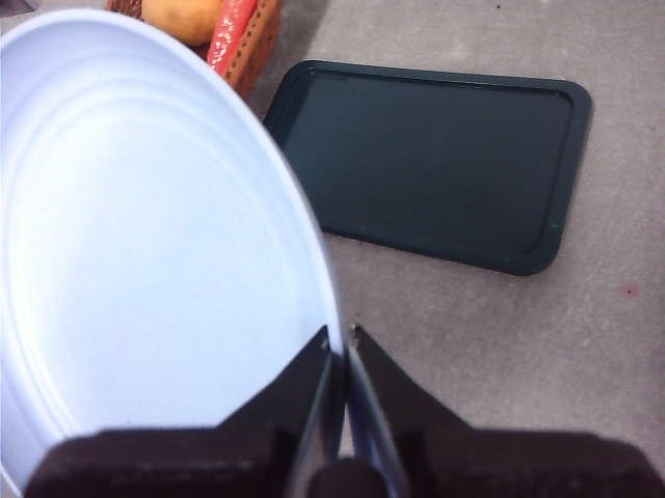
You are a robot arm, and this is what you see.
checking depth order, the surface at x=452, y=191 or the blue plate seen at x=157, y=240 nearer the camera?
the blue plate seen at x=157, y=240
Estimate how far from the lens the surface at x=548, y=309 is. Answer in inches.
12.5 in
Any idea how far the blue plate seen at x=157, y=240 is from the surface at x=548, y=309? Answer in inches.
10.1 in
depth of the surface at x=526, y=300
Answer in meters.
0.323 m
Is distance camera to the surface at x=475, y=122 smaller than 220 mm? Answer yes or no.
no
